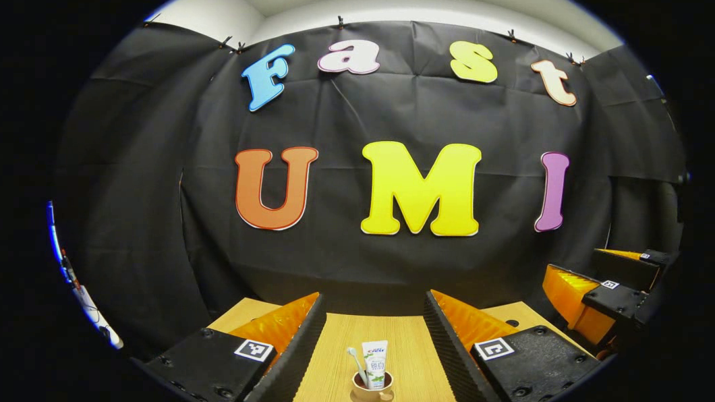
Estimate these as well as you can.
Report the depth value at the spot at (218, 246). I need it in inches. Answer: 24.4 in
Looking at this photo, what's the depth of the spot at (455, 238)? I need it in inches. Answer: 21.9 in
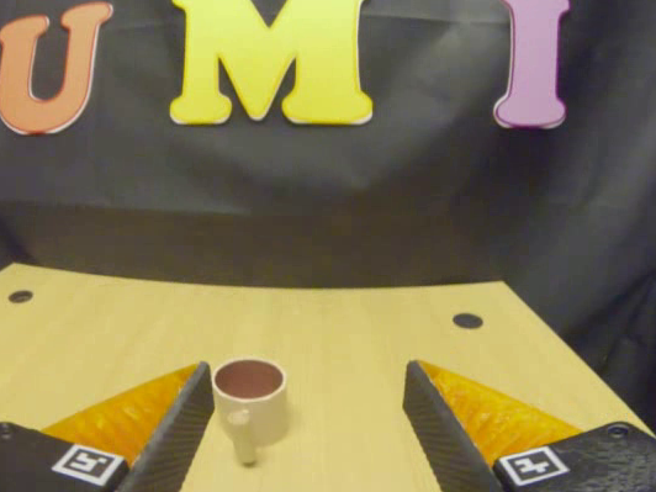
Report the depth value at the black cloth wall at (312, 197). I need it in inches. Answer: 26.6 in
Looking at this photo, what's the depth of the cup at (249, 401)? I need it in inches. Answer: 13.9 in
